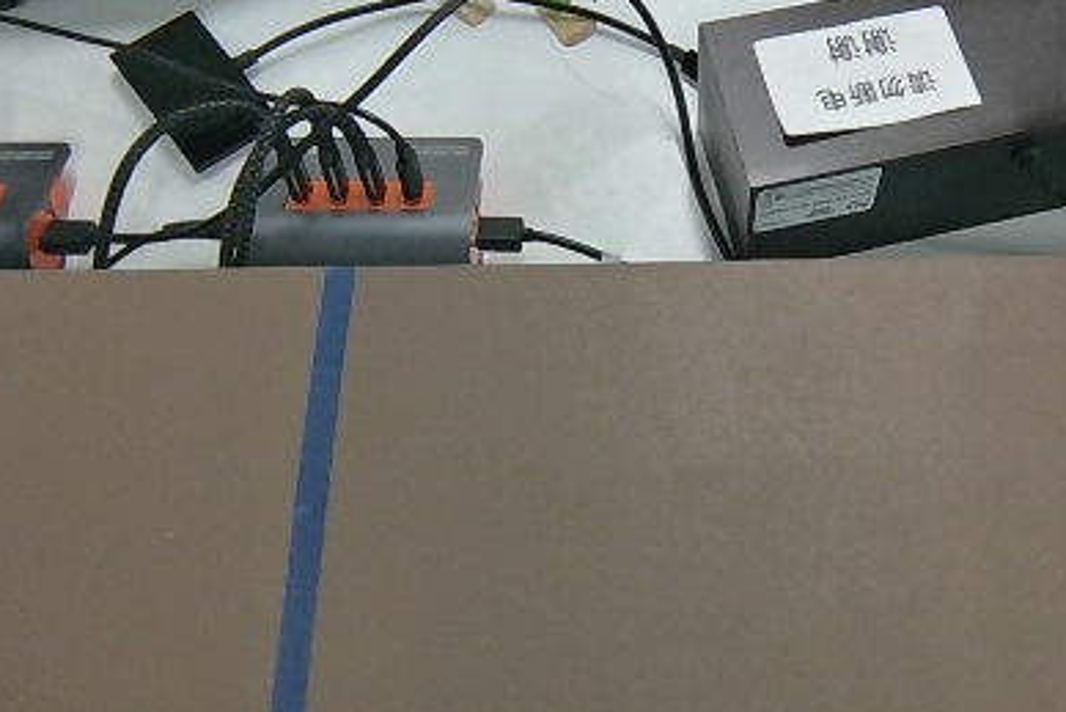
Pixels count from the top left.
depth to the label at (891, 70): 49.9 cm.
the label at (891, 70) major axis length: 7.9 cm.
